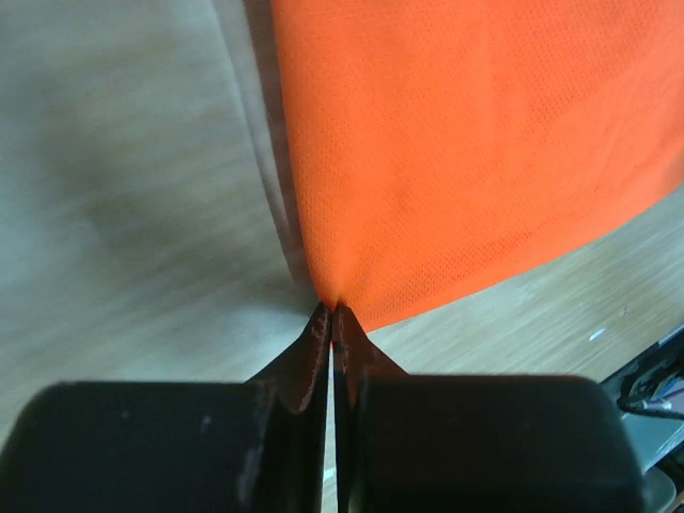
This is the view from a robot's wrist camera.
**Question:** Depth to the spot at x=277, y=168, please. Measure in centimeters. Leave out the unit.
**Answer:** 11.4

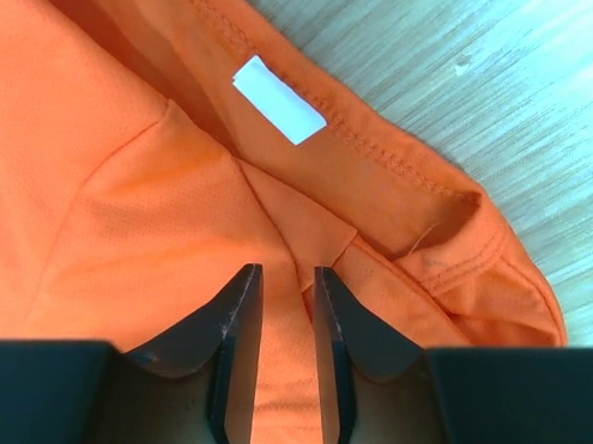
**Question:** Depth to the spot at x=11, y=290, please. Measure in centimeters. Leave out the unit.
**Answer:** 20.3

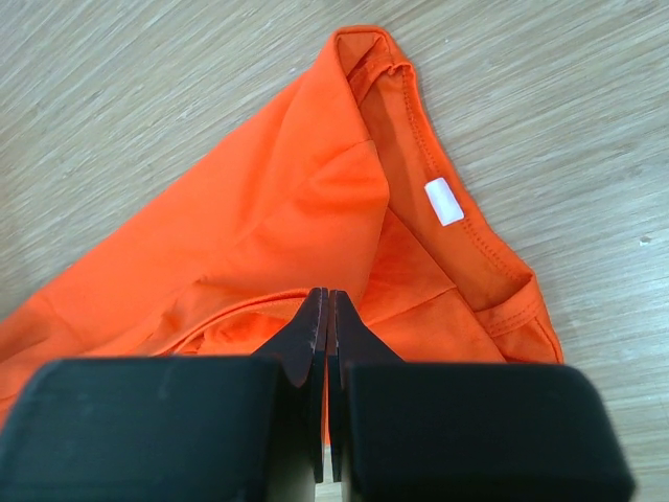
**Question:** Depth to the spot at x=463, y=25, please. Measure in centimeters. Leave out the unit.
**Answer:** 23.2

